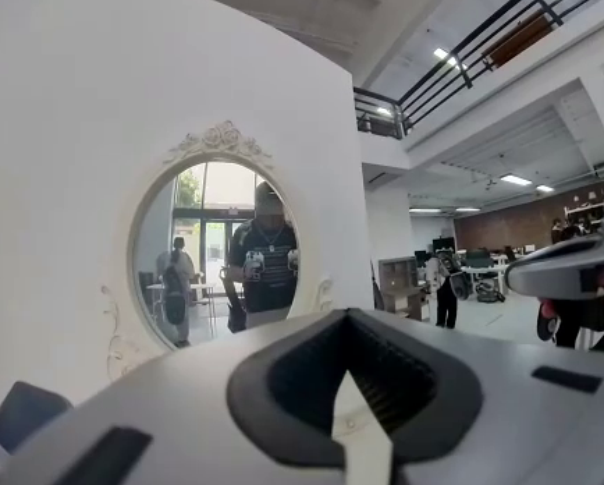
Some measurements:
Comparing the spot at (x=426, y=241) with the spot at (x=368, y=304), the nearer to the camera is the spot at (x=368, y=304).
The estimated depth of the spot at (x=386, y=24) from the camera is 2.6 meters.
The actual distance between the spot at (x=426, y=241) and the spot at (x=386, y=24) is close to 5.0 meters.
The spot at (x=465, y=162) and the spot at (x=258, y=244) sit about 4.0 meters from each other.
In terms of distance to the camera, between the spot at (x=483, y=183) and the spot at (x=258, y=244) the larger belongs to the spot at (x=483, y=183).
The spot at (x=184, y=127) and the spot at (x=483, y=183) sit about 5.3 meters from each other.
